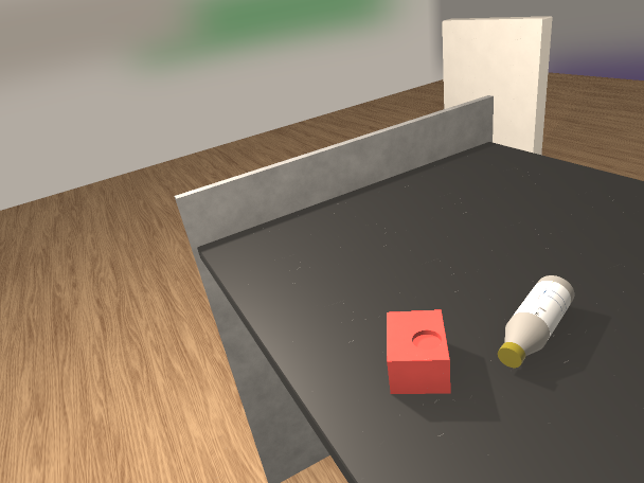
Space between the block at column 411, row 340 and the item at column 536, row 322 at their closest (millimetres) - 63 millimetres
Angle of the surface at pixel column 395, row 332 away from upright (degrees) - 90°
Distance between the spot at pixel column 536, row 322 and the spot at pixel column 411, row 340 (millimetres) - 162 millimetres
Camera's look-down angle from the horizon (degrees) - 28°
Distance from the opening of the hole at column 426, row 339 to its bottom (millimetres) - 7 millimetres
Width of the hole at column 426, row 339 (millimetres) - 37 millimetres
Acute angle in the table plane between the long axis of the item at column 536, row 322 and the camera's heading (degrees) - 45°
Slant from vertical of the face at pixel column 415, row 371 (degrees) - 0°
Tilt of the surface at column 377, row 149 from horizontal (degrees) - 90°
